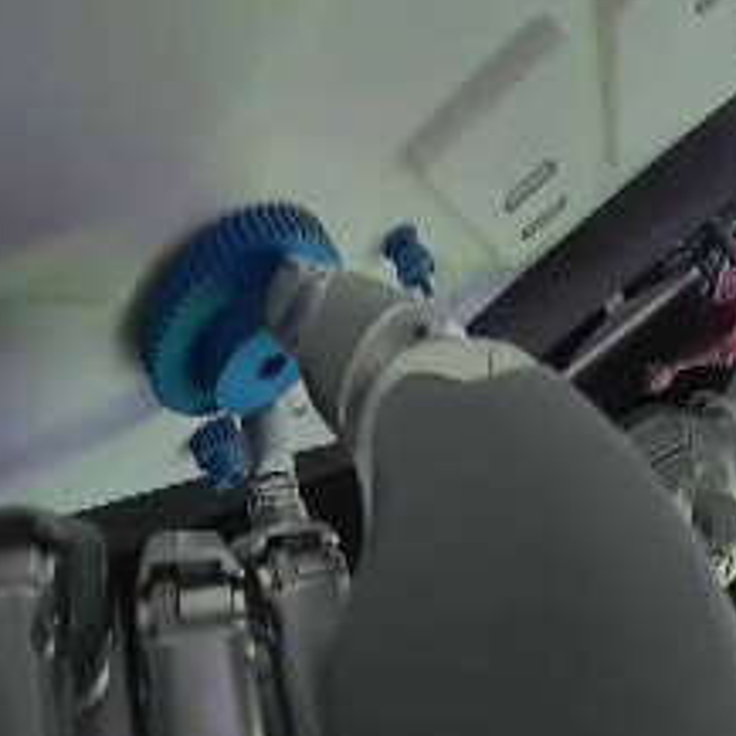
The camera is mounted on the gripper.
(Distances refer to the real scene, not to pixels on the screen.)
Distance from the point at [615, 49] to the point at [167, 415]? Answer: approximately 0.179 meters
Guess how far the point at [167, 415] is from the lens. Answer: approximately 0.160 meters
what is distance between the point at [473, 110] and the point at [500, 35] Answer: approximately 0.018 meters
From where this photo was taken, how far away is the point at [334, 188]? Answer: approximately 0.122 meters
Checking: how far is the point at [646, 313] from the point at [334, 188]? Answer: approximately 1.580 meters
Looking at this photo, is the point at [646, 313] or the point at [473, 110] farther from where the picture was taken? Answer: the point at [646, 313]
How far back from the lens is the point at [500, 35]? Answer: approximately 0.105 meters
